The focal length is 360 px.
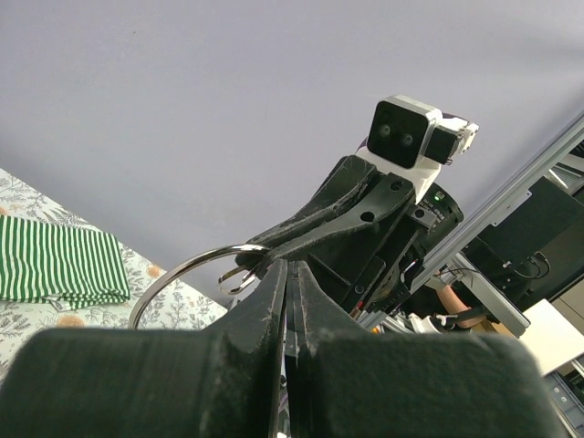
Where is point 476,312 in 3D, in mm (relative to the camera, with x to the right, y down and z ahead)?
(814, 396, 1570)

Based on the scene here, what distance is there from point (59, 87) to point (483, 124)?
85.2 centimetres

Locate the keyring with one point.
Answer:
(182, 272)

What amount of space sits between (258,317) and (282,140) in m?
0.676

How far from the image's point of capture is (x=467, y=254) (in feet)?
3.327

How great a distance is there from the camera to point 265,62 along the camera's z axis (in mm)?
673

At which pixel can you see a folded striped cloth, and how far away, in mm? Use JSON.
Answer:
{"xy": [55, 265], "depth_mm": 607}

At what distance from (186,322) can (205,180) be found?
0.302 m

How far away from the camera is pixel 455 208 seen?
0.983 ft

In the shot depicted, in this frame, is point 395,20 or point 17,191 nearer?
point 395,20

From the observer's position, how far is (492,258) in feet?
3.024

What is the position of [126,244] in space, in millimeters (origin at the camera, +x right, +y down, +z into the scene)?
(-398, 48, 836)

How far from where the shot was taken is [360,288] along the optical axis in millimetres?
222

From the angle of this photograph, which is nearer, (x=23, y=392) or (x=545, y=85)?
(x=23, y=392)

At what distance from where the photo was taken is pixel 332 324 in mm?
81

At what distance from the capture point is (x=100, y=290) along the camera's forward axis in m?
0.621

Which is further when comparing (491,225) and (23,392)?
(491,225)

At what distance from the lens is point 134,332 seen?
3.3 centimetres

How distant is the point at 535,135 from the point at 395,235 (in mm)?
661
